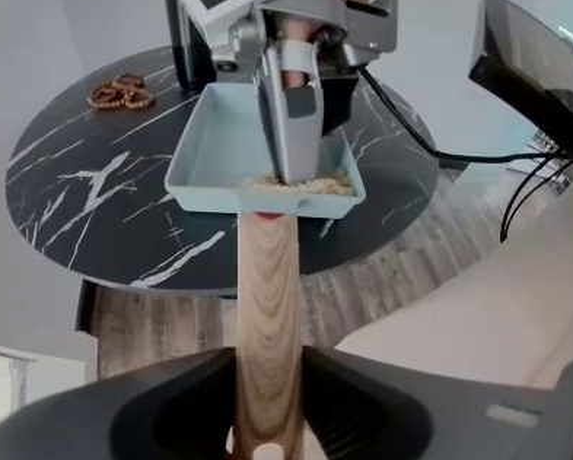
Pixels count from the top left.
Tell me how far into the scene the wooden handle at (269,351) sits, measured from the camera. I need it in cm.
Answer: 9.1 cm
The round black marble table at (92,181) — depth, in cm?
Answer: 18.6 cm
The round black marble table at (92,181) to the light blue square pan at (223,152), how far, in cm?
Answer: 15.1 cm
